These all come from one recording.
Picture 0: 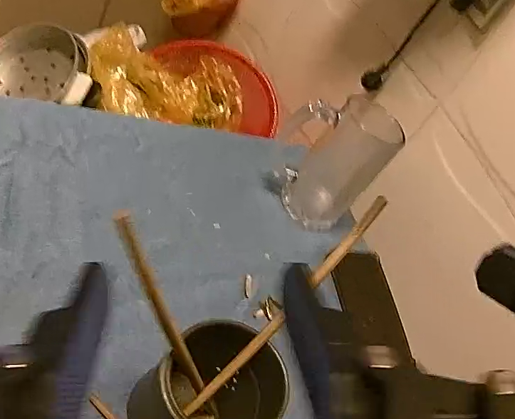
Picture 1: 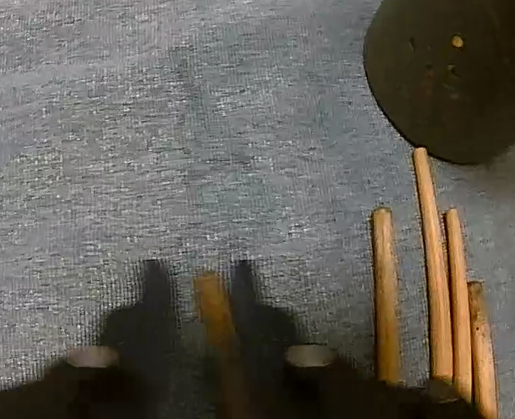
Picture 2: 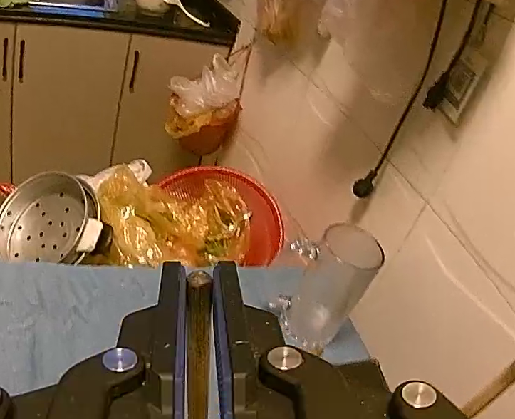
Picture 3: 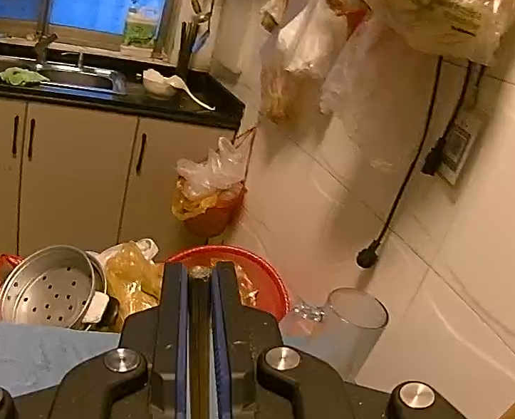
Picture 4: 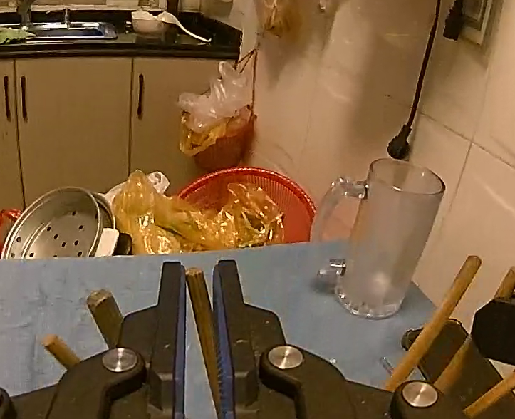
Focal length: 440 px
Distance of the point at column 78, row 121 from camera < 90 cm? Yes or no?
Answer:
No
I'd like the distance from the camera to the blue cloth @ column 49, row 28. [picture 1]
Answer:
13.4 cm
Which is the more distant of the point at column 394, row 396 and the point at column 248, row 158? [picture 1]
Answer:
The point at column 248, row 158
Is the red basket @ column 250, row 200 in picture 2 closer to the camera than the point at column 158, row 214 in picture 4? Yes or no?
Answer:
No
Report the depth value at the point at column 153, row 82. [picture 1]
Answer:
13.4 cm
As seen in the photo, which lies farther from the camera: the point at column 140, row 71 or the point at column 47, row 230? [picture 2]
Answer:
The point at column 140, row 71
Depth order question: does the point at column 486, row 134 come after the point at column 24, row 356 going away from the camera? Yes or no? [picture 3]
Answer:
Yes
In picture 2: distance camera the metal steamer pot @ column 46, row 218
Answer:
83.1 cm
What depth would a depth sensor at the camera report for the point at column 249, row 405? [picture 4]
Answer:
7.4 cm
